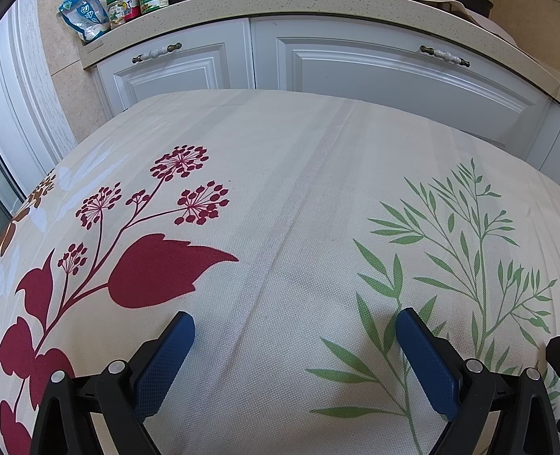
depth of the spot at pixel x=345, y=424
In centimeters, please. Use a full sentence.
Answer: Measured from the camera, the spot at pixel x=345, y=424 is 7.4 cm away.
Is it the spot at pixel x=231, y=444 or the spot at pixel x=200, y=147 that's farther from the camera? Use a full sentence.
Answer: In terms of distance to the camera, between the spot at pixel x=231, y=444 and the spot at pixel x=200, y=147 the larger belongs to the spot at pixel x=200, y=147.
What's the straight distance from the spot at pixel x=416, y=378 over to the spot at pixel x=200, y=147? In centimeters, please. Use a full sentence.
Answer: As the crow flies, the spot at pixel x=416, y=378 to the spot at pixel x=200, y=147 is 23.5 cm.
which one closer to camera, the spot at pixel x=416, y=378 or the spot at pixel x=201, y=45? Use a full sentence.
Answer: Of the spot at pixel x=201, y=45 and the spot at pixel x=416, y=378, the one nearer the lens is the spot at pixel x=416, y=378.
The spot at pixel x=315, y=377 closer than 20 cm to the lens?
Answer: Yes
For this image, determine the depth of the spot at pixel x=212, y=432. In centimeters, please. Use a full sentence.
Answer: The distance between the camera and the spot at pixel x=212, y=432 comes out to 7.4 cm.
